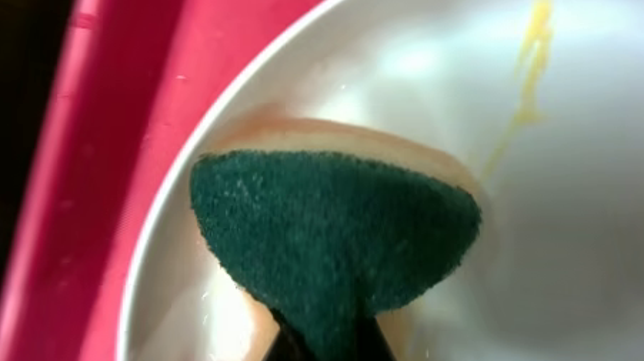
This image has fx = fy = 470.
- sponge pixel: (331, 237)
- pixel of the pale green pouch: Not in this picture.
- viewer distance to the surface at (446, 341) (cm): 11.2
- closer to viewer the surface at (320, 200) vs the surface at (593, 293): surface at (320, 200)
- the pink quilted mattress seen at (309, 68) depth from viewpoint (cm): Can't see any pink quilted mattress.
